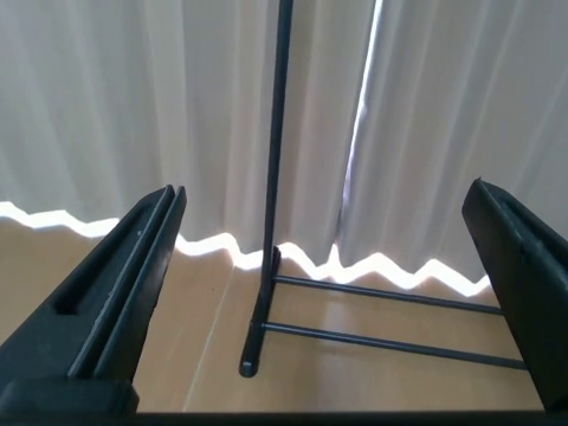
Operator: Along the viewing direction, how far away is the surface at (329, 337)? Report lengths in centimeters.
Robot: 94
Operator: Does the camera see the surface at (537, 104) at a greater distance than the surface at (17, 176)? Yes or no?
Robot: no
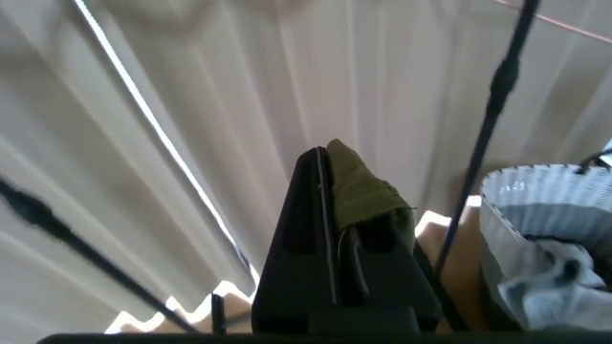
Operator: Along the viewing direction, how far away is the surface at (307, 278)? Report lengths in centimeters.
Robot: 8
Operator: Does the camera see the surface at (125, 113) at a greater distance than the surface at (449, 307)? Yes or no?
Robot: no
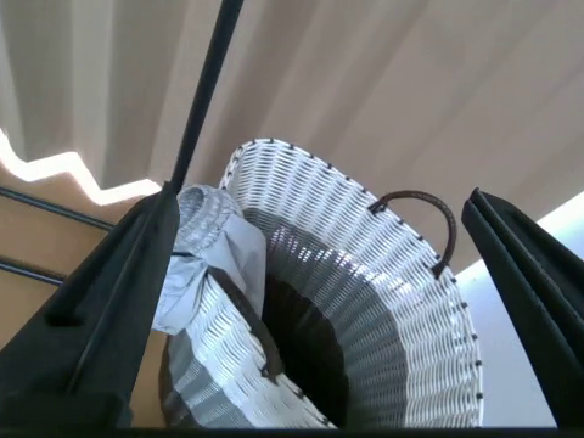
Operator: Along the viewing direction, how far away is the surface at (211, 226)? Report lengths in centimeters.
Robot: 37
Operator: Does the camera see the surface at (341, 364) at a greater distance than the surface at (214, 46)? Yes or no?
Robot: yes
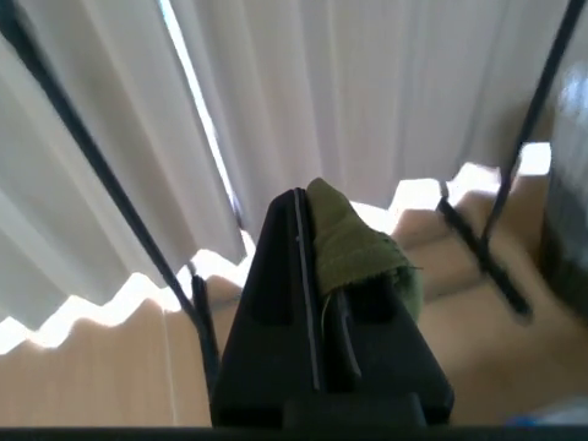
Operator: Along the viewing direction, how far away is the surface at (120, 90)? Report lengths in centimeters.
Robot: 72
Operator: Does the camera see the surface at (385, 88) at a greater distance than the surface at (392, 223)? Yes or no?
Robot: no
